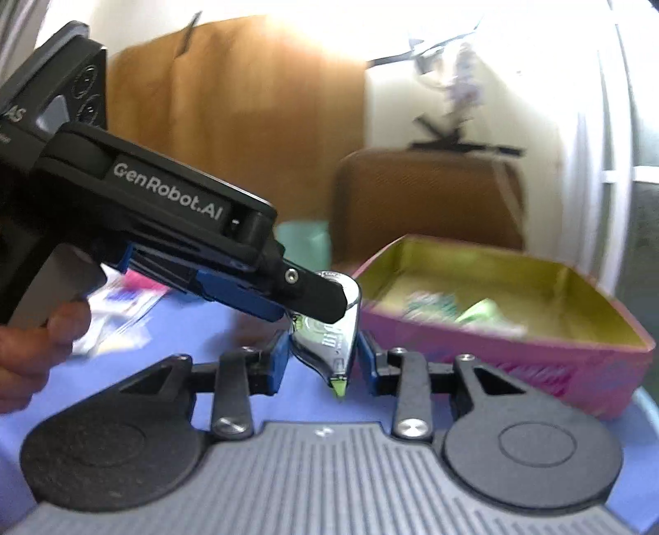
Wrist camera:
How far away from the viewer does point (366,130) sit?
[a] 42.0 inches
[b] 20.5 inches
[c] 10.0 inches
b
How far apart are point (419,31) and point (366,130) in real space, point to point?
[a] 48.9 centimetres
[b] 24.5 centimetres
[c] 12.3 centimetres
b
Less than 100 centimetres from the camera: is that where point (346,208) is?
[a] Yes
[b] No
a
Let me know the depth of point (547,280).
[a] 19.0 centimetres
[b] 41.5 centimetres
b
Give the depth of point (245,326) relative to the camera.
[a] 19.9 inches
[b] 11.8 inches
b
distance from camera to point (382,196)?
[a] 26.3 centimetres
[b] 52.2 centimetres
b
